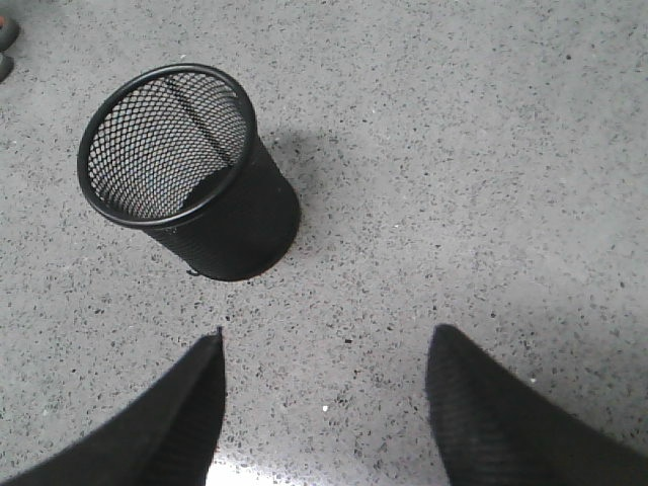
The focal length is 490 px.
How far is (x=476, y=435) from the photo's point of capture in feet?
0.279

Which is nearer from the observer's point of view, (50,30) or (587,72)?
(587,72)

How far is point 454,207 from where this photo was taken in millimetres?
294

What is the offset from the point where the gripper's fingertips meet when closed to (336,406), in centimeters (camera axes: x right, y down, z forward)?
(0.4, 6.0, 14.7)

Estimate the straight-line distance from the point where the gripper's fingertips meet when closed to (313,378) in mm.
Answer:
162

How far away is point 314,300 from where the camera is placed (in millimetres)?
289

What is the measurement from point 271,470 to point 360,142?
20.0 centimetres

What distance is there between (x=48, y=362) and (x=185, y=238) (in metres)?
0.147

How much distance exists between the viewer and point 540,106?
0.308 m

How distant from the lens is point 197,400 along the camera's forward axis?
9.0cm

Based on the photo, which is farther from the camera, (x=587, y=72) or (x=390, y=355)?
(x=587, y=72)

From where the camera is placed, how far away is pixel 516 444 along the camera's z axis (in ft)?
0.223

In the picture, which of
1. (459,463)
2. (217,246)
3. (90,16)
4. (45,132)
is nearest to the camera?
(459,463)

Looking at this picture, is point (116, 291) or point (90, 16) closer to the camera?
point (116, 291)

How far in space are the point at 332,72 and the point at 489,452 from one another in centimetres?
31.1

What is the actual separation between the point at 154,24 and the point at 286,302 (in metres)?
0.265

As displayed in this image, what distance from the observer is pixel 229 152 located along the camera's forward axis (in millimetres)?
316

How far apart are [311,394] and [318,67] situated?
22.4 centimetres

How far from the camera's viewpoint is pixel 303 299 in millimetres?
291

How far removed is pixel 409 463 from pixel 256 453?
80mm

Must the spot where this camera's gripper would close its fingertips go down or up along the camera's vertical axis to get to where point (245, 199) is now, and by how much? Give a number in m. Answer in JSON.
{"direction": "up", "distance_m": 0.047}

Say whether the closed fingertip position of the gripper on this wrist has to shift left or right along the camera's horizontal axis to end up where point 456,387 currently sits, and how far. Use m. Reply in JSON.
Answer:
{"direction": "right", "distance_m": 0.024}

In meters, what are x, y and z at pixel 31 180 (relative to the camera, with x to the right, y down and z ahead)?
(-0.217, -0.038, 0.367)

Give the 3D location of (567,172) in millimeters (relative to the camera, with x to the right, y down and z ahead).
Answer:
(138, -35, 288)

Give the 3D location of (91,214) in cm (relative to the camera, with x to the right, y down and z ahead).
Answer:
(-16.3, -1.3, 34.5)

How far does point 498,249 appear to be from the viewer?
279 millimetres

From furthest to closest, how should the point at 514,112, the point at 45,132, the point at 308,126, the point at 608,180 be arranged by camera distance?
the point at 45,132 > the point at 308,126 > the point at 514,112 > the point at 608,180
